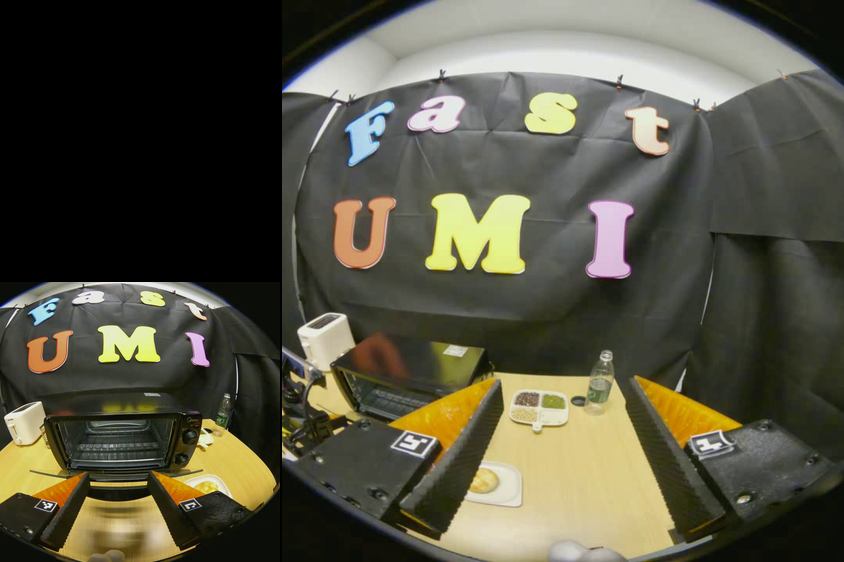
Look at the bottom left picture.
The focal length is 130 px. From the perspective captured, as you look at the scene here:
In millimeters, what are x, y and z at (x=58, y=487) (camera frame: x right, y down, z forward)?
(-76, 73, 86)

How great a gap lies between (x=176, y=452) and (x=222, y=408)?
344 millimetres

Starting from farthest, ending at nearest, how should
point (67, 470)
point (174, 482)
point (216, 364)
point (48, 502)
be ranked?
point (216, 364), point (67, 470), point (174, 482), point (48, 502)

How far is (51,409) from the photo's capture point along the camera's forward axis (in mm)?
538

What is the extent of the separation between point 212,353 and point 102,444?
0.901m

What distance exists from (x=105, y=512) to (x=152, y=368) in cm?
67.4

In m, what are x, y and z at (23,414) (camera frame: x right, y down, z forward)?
(-0.414, -0.035, 0.302)

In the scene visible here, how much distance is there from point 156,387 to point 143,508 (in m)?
0.591

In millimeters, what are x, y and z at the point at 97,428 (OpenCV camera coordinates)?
(-145, 24, 410)

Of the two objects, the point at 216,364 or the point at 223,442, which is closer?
the point at 223,442

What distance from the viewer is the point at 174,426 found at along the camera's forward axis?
0.803 ft

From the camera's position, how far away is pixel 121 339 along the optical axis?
19.77 inches

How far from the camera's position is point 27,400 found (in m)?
0.479

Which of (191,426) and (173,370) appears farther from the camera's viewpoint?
(173,370)

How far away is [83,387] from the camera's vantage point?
54.3 cm

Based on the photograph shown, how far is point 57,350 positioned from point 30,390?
295 mm

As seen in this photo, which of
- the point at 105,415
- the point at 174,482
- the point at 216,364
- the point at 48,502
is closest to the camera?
the point at 48,502

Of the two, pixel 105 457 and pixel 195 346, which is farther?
pixel 195 346

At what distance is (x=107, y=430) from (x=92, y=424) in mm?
60

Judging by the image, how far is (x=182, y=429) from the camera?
0.238 meters

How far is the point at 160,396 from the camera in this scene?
35.4cm

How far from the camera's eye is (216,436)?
1.586 feet

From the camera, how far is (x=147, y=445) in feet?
1.134
